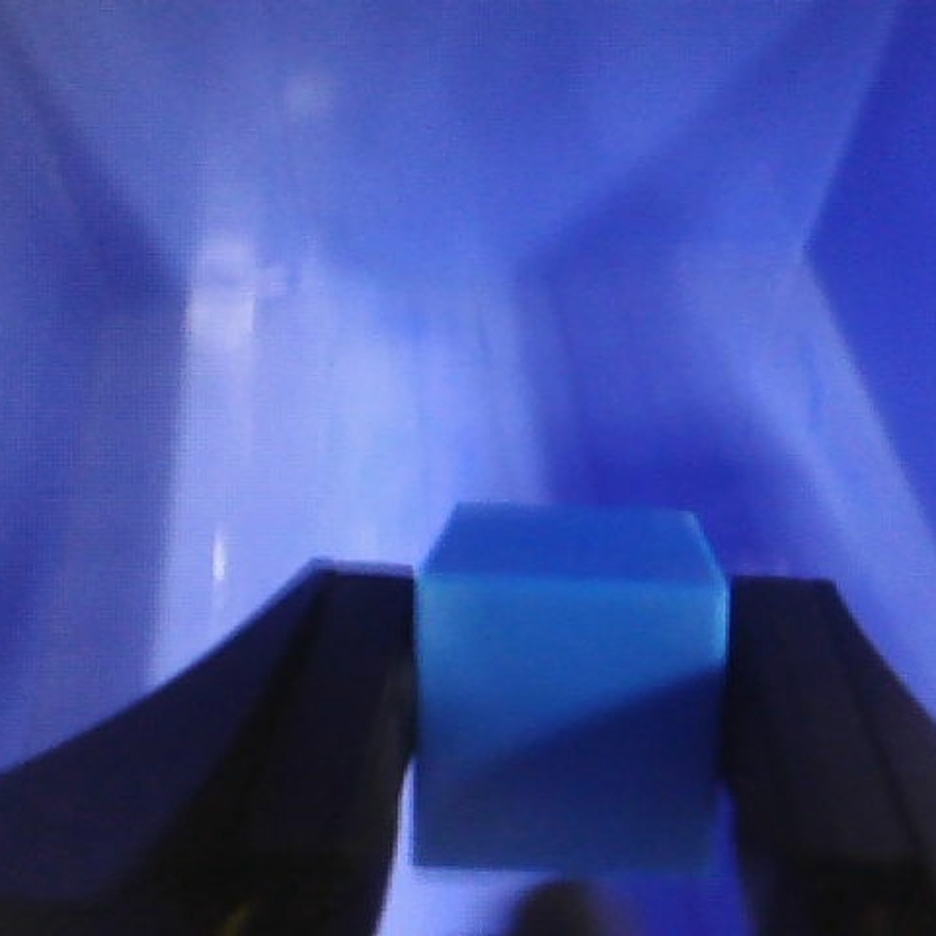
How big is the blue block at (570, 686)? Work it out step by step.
Physical span ≈ 4.2 cm
Edge pixels: (568, 872), (573, 508)
Apparent span = √((573 − 568)² + (872 − 508)²) = 364 px
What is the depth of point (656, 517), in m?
0.119
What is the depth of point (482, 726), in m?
0.103
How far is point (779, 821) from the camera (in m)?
0.075
